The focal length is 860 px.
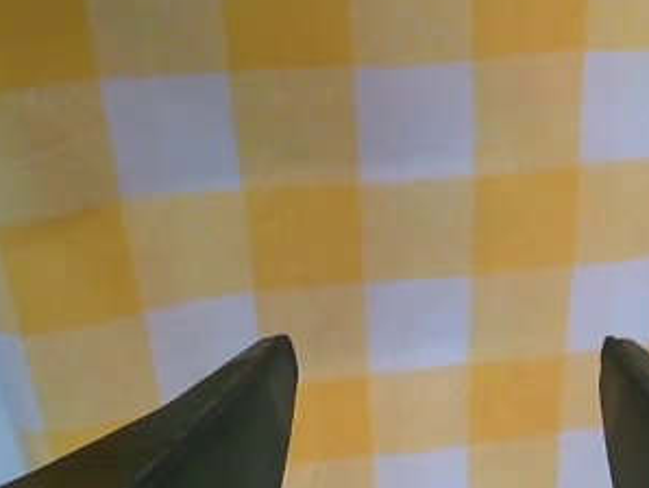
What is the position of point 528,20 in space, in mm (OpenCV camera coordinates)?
(42, -46, 173)

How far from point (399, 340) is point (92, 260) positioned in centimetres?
7.2

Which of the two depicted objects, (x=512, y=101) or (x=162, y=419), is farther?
(x=512, y=101)

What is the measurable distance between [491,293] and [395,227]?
0.03m

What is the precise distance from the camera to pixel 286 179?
186mm

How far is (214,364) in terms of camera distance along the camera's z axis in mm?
205

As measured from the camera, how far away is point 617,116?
0.18 metres

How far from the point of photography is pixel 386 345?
0.671ft

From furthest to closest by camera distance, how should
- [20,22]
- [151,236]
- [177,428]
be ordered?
[151,236], [20,22], [177,428]

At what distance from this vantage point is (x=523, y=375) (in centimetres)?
21.0

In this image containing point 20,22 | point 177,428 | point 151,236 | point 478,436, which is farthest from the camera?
point 478,436

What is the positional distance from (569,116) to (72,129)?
0.10 metres

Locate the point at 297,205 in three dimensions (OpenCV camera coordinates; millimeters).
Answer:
(-6, -8, 189)

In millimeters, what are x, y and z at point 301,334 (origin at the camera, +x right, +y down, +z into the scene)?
(-5, 22, 202)

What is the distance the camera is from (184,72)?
0.17m

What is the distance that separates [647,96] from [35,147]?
12.9 centimetres

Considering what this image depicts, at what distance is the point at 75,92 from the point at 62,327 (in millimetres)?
54

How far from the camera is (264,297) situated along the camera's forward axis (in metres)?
0.20

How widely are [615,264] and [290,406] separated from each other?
92 mm

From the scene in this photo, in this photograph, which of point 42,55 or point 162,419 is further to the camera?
point 42,55

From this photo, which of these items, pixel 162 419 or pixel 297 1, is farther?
pixel 297 1

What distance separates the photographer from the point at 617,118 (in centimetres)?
18.2

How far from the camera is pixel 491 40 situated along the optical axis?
17.5cm
